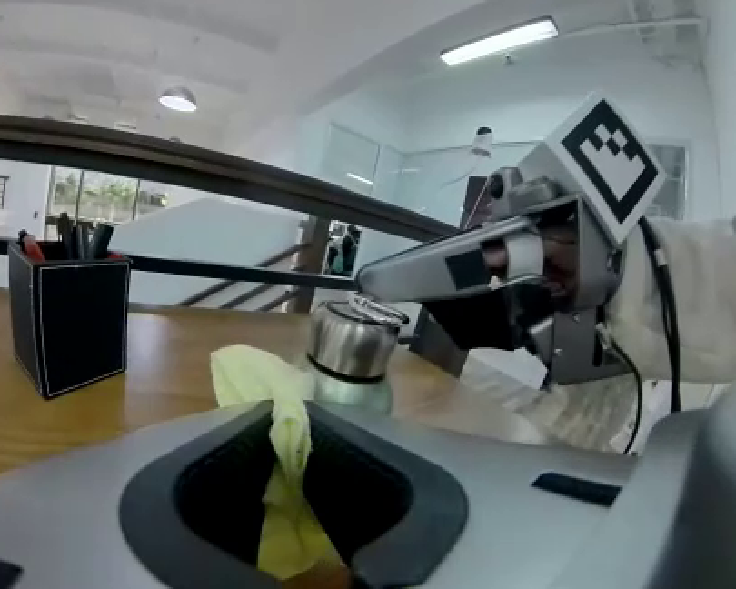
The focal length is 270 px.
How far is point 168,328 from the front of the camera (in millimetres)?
326

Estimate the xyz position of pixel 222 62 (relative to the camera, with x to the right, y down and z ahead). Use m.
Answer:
(-2.153, -3.812, 3.130)

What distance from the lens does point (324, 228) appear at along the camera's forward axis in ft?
7.423

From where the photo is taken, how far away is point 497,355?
10.990 ft

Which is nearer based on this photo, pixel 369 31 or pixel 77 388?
pixel 77 388

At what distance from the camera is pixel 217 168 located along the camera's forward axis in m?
0.427

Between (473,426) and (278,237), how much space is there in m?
2.129

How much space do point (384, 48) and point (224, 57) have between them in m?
3.493

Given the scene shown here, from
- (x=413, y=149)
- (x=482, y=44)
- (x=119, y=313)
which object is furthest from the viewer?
(x=413, y=149)

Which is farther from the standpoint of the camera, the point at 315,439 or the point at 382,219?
the point at 382,219

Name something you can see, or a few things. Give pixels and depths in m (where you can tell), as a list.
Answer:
- bottle [349,344]: 0.138 m
- cloth [286,475]

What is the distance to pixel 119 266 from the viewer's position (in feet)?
0.553

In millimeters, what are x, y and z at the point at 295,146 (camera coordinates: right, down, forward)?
(-845, -1870, 3072)

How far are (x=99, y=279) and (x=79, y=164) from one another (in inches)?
14.01

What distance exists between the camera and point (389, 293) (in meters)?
0.167

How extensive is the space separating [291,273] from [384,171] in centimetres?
389.4

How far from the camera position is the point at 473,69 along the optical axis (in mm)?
2948

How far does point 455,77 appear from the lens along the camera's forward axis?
3.154 m
